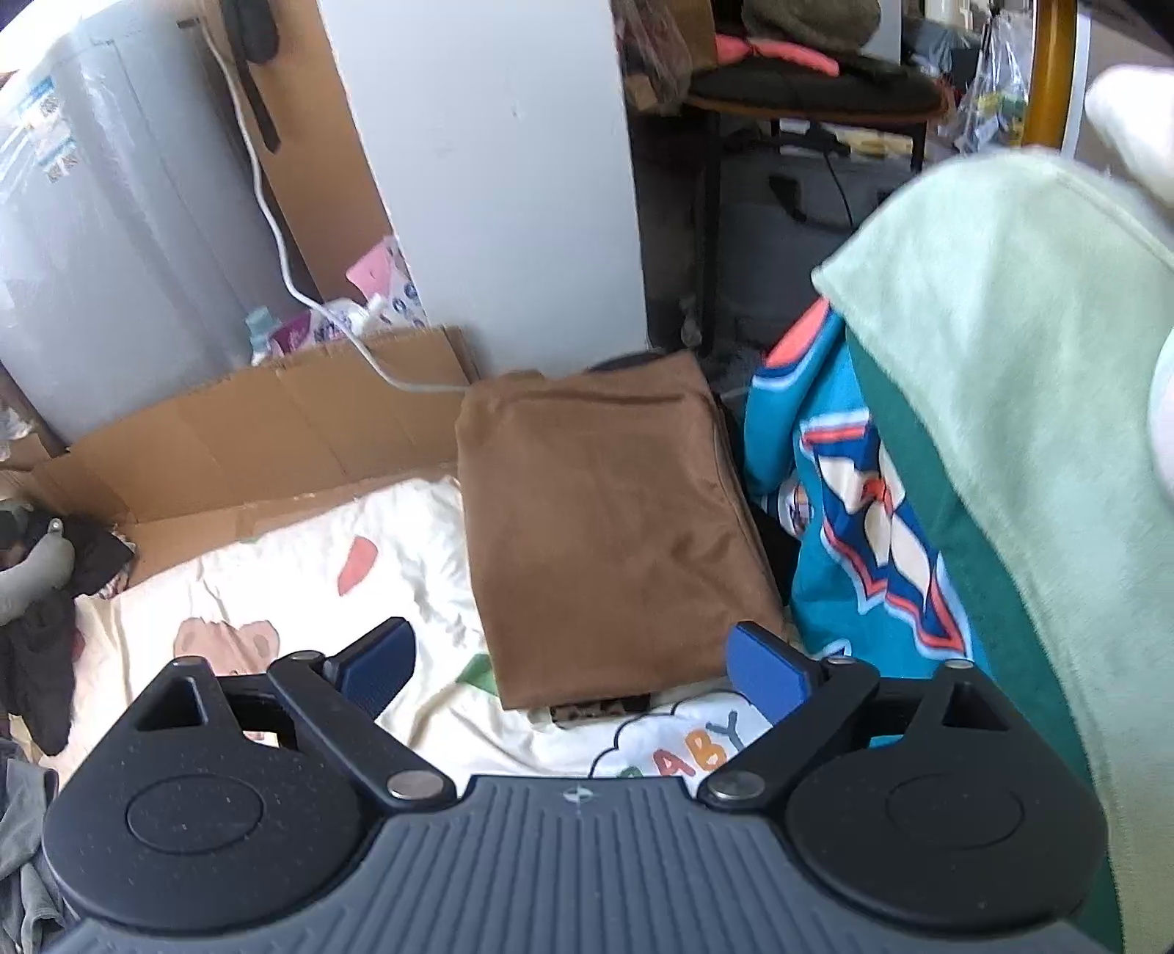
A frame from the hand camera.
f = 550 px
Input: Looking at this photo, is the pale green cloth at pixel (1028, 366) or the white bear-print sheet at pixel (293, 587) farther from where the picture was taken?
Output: the white bear-print sheet
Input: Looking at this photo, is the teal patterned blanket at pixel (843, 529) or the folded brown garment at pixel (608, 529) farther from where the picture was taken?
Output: the folded brown garment
